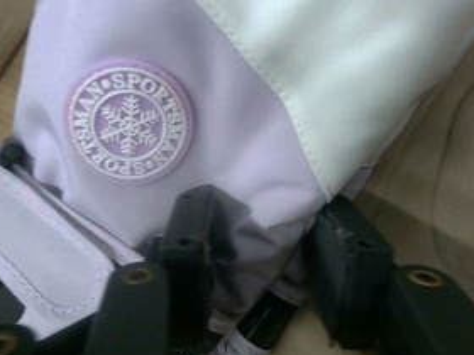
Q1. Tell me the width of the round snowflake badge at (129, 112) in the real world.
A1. 29 millimetres, roughly.

